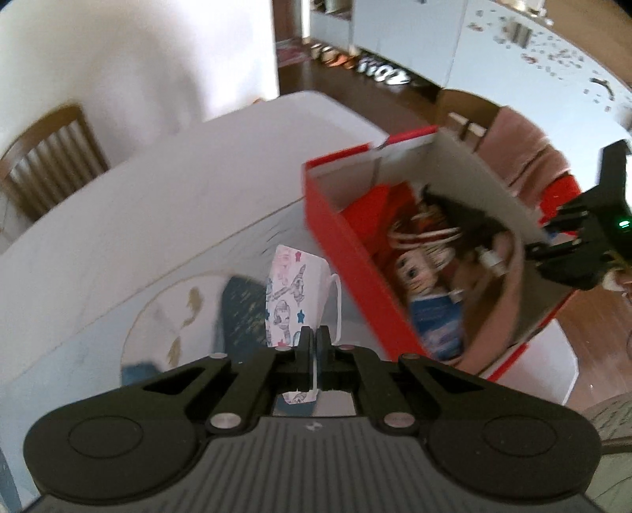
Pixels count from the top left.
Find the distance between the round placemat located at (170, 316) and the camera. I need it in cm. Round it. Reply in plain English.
32cm, roughly.
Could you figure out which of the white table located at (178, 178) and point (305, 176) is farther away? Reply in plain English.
I think the white table located at (178, 178).
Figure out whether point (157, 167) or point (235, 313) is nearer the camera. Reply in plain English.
Point (235, 313) is nearer.
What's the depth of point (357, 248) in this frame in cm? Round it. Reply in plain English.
Depth: 25cm.
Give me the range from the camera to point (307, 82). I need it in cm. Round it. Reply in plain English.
I'd say 195cm.
